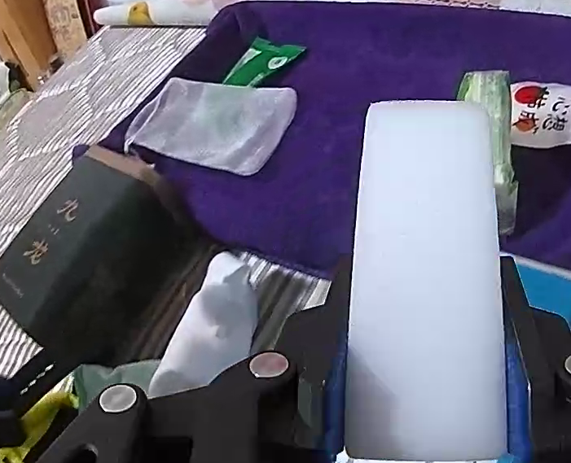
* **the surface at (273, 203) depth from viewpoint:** 28.3 centimeters
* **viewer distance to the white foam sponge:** 9.7 centimeters
